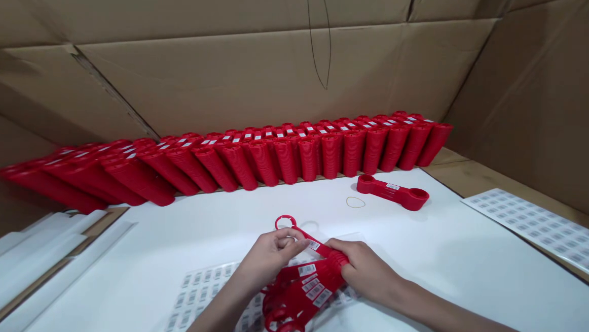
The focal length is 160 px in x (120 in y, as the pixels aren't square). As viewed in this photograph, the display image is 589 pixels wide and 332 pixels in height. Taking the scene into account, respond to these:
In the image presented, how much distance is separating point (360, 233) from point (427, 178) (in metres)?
0.291

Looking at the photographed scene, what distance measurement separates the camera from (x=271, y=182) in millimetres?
486

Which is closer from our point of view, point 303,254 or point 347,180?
point 303,254

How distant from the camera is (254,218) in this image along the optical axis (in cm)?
41.4

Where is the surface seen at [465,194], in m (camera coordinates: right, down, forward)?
(0.416, 0.091, 0.363)

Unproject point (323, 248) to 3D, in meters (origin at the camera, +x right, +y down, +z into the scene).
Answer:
(0.046, 0.174, 0.264)

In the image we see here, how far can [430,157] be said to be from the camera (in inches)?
17.09

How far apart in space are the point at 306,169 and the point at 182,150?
30.2 centimetres

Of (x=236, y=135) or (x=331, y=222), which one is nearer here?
(x=331, y=222)

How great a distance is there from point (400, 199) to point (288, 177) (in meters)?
0.288

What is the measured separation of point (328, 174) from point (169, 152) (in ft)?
1.294

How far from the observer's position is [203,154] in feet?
1.265

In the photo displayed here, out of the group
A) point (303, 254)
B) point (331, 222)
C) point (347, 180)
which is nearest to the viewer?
point (303, 254)

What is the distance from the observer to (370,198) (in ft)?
1.302

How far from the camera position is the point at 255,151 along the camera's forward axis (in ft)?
1.299

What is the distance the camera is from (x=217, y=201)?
473 mm

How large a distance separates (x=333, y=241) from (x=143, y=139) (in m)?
0.615

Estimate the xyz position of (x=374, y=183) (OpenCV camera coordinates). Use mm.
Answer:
(190, 56, 375)

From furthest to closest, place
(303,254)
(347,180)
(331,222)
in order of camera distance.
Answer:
(347,180), (331,222), (303,254)

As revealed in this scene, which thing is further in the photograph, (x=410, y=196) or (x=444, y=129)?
(x=444, y=129)

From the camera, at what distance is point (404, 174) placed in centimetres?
45.9

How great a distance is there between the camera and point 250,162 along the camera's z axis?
1.435 feet

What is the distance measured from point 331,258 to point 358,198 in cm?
20.3
